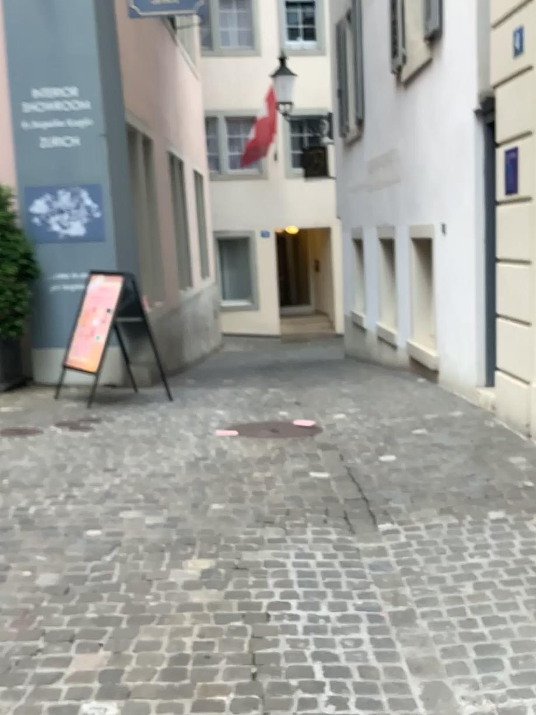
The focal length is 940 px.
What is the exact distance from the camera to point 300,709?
277 cm

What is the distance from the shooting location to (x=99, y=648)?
3177 millimetres

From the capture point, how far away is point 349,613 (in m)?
3.42

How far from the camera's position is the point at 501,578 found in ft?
11.9

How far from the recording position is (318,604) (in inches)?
138

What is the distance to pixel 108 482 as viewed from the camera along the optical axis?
16.5 ft

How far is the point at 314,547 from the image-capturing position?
406 centimetres
